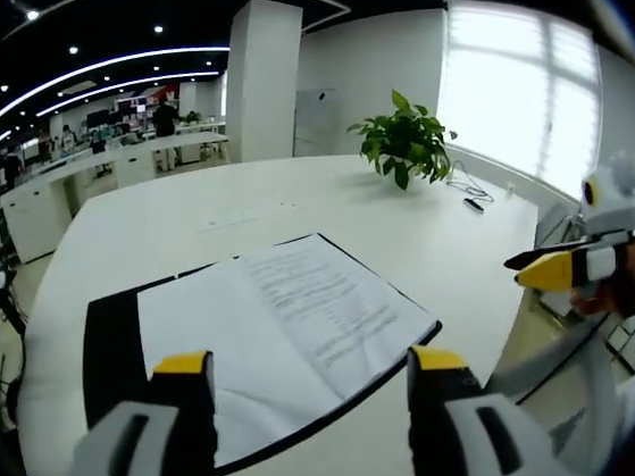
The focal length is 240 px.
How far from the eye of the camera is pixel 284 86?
254.0cm

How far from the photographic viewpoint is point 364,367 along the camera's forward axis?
23.9cm

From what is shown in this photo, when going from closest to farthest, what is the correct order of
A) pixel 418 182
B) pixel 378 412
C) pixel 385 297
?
pixel 378 412 → pixel 385 297 → pixel 418 182

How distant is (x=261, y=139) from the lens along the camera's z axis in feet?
8.90

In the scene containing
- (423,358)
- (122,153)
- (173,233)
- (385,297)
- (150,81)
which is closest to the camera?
(423,358)

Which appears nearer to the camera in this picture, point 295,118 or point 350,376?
point 350,376

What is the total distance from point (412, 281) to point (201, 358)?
38.8 cm

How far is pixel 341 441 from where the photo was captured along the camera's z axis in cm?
17.0

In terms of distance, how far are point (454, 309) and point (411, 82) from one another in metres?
2.74

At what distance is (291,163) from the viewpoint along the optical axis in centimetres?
112.4

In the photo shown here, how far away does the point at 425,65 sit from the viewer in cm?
192.0

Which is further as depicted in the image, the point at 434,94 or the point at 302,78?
the point at 302,78

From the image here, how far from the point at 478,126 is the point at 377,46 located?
166.4 centimetres

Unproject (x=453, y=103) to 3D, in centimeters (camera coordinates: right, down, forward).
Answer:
(139.9, -137.2, 187.1)

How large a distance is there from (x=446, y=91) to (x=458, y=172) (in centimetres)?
109.1

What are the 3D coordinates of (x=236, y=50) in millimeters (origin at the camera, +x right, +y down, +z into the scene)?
(-977, -2343, 2171)

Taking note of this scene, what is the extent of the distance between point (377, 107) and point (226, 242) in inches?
112.05

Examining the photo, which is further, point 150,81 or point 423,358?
point 150,81

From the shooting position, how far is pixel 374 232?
1.809ft

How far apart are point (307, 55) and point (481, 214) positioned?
400.1 cm

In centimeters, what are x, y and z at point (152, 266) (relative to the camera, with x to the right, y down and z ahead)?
(-30.8, 5.2, 36.9)

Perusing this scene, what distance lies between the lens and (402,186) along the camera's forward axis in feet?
2.59

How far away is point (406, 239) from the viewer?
53.6 centimetres
